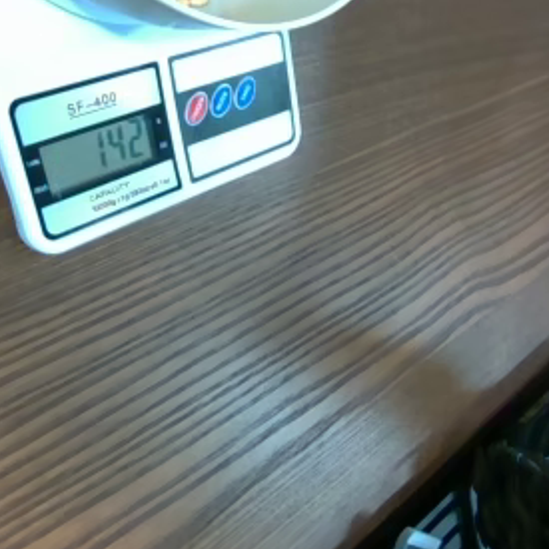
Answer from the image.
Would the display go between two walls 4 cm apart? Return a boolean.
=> True
